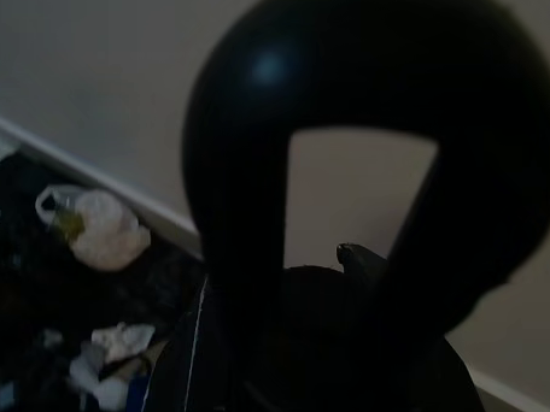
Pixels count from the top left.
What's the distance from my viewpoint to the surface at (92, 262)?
about 84.3 centimeters
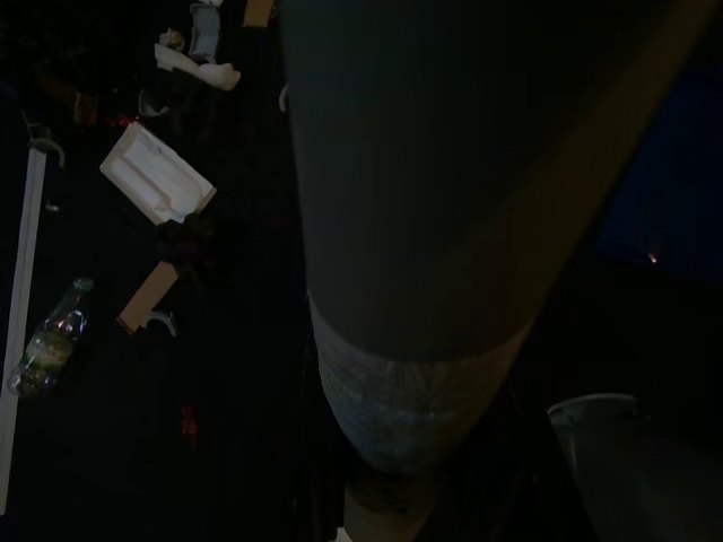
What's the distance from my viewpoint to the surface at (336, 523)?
about 6.6 centimeters
